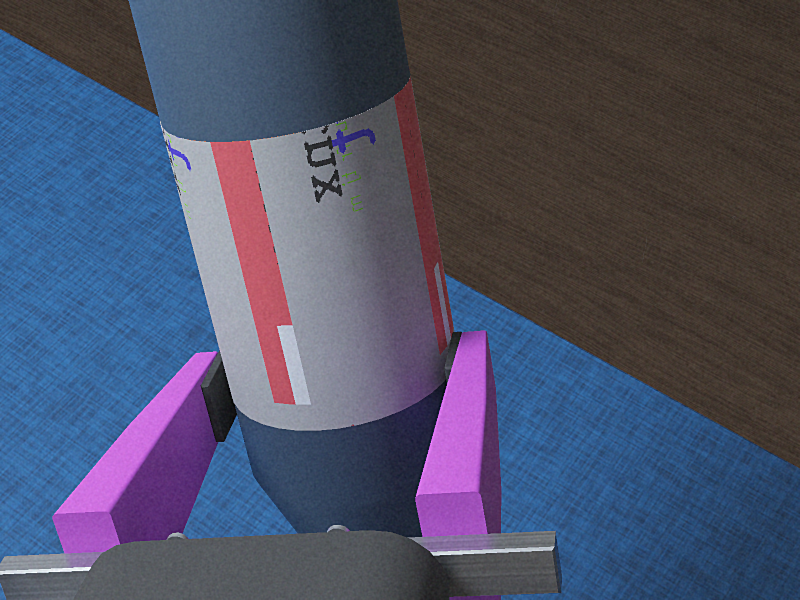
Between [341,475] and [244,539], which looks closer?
[244,539]

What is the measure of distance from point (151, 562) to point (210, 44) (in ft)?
0.353

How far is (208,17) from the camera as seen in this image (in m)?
0.277

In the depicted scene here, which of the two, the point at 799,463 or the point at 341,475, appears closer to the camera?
the point at 341,475

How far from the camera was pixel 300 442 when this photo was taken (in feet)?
1.063

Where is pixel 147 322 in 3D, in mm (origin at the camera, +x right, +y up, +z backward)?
(-113, -10, -592)

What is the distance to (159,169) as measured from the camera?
646mm

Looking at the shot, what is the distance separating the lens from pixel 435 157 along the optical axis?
1.729 meters

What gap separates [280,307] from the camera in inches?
12.06

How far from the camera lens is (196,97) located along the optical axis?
0.287 metres

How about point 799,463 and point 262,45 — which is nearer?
point 262,45

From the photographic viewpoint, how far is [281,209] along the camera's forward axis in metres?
0.294

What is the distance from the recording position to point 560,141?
5.735 feet

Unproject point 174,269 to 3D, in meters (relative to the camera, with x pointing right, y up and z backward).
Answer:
(-0.104, 0.014, -0.610)

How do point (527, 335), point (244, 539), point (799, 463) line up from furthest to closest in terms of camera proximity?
point (799, 463) > point (527, 335) > point (244, 539)

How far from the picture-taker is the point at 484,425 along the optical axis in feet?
0.940

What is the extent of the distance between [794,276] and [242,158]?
1.423 metres

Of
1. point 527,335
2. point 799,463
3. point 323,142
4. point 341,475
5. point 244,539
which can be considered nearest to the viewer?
point 244,539

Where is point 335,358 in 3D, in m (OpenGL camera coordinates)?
(-0.015, -0.014, -0.311)

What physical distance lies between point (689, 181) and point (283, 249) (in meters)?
1.471

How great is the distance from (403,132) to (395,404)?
2.60 inches

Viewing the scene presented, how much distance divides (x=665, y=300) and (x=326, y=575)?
4.552 feet

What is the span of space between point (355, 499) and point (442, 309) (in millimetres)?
52
